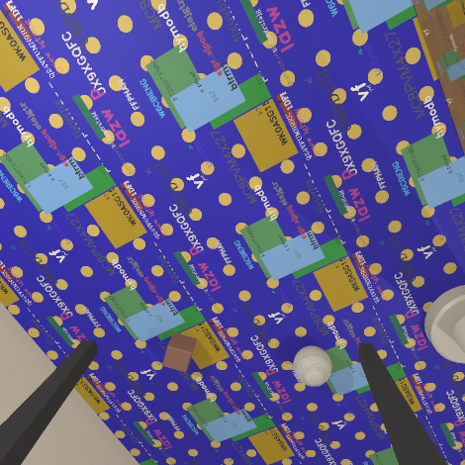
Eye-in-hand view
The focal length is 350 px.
The off-center distance of the ball near column 313, row 366 from the gripper centerline is 6.4 cm to the right.
Lining the jaws up with the block near column 179, row 352 requires a translation of 8.1 cm to the left and 17.2 cm down.
Lining up the fingers on the spot at column 361, row 53 means moving them 9.7 cm to the right and 12.5 cm up.
